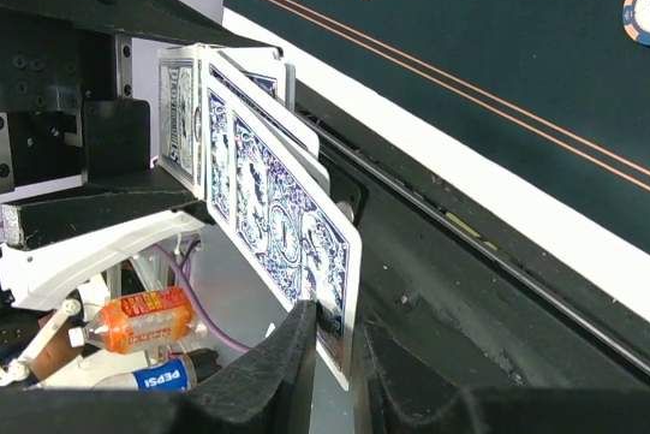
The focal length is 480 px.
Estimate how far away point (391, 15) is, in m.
0.394
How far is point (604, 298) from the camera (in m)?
0.300
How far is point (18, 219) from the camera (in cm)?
19.4
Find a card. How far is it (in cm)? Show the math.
Location: (180, 155)
Edge pixels: (175, 48), (182, 182)
Span in the image = sqrt((182 - 175)^2 + (182 - 48)^2) = 134 px
Real span ≈ 6.3 cm
Distance from the camera = focal length * real span / span in the image = 480 * 6.3 / 134 = 22.6 cm
